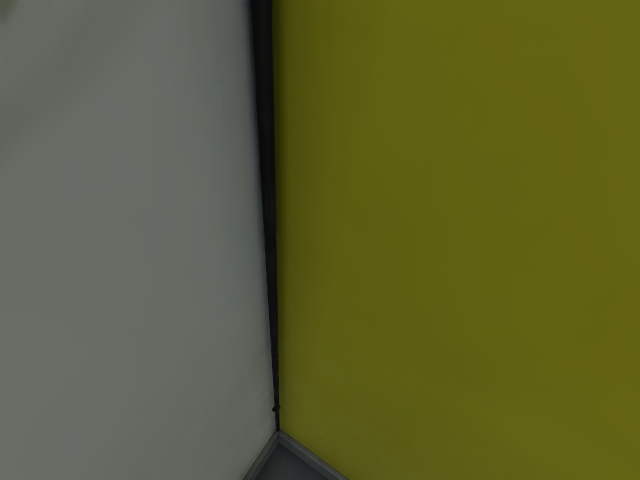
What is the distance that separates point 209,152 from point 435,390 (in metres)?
0.213

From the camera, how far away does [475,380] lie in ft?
0.760

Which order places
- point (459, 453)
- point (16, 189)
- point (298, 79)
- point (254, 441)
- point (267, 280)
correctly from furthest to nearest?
point (254, 441) > point (459, 453) > point (267, 280) > point (298, 79) > point (16, 189)

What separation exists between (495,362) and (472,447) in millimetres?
135

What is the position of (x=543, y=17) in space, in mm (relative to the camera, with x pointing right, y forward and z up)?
(52, 96, 52)

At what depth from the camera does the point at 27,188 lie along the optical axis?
0.097 meters

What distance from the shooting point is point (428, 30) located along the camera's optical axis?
0.112 m

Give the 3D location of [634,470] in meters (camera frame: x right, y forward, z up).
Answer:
(0.158, 0.205, -0.116)

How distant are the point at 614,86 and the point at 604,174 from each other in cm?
2.6

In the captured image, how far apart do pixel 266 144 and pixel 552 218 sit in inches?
4.41

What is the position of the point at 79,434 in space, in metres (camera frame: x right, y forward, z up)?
(-0.103, 0.174, -0.083)

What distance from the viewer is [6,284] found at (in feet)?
0.347

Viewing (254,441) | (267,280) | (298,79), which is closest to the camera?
(298,79)

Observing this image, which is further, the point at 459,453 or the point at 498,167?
the point at 459,453

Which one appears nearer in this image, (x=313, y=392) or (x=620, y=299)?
(x=620, y=299)

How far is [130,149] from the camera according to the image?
0.390 feet

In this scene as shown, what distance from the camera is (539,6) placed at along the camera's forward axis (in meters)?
0.095

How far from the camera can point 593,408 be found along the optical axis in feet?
0.618

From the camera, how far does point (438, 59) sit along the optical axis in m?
0.116

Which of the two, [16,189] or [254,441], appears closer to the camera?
[16,189]

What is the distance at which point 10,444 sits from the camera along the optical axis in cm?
13.9

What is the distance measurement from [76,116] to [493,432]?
286mm

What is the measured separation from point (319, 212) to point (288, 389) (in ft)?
1.210
